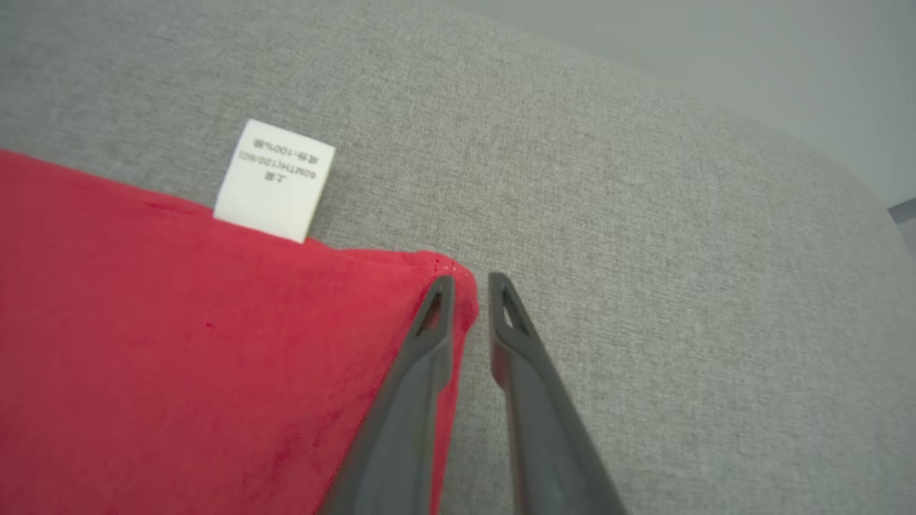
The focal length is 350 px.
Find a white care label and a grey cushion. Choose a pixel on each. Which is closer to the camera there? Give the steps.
White care label: pixel (278, 170), depth ≈ 10.5 cm
Grey cushion: pixel (698, 247), depth ≈ 15.9 cm
Compare the depths: 10.5 < 15.9
Answer: white care label
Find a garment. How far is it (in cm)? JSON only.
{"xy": [202, 335], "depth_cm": 9.3}
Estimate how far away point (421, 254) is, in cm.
11.6
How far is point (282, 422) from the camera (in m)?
0.09
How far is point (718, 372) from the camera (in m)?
0.14
